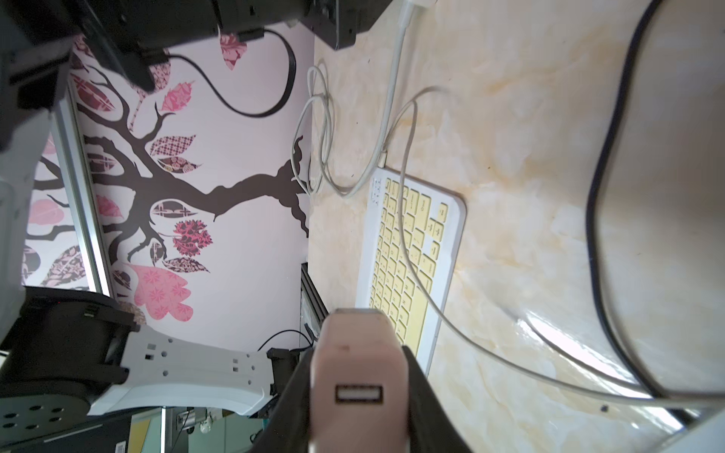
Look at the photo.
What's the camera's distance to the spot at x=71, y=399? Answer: 0.216 meters
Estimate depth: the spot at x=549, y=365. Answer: 0.149 meters
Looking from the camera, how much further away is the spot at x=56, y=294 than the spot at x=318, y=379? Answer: 0.180 meters
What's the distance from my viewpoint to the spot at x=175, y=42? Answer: 0.132 meters
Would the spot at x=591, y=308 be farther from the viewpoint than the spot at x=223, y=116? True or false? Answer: False
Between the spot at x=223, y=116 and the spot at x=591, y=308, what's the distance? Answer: 0.643 meters
